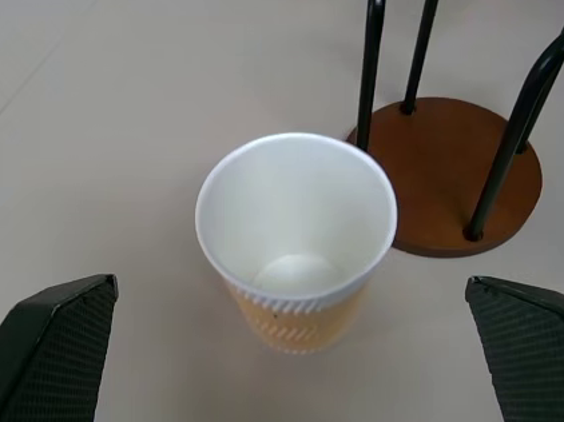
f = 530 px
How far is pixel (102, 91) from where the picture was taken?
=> The camera is 13.9 inches from pixel (102, 91).
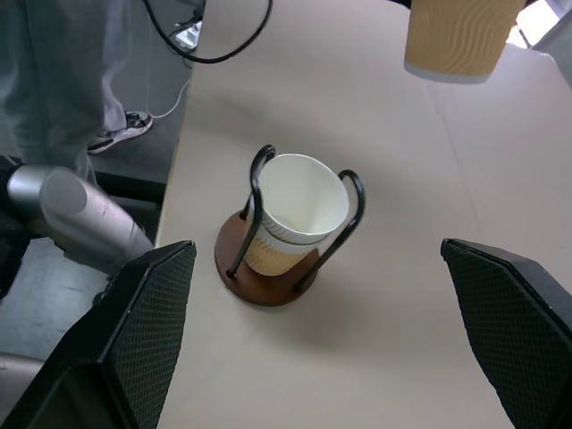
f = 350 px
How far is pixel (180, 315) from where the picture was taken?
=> The camera is 3.5 inches from pixel (180, 315).
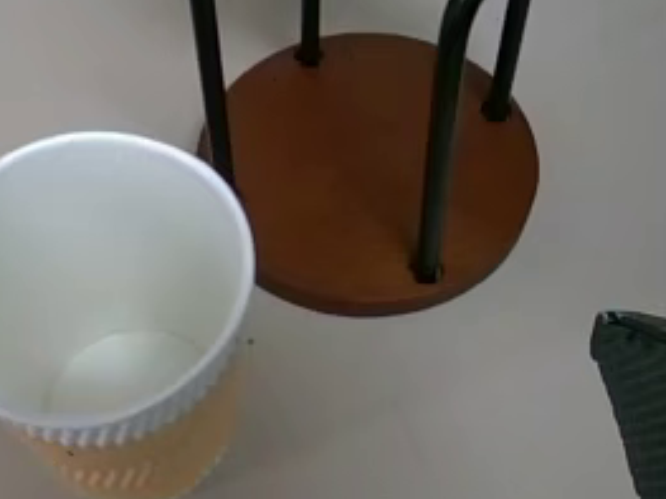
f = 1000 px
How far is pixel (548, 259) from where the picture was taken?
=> The camera is 11.8 inches from pixel (548, 259).
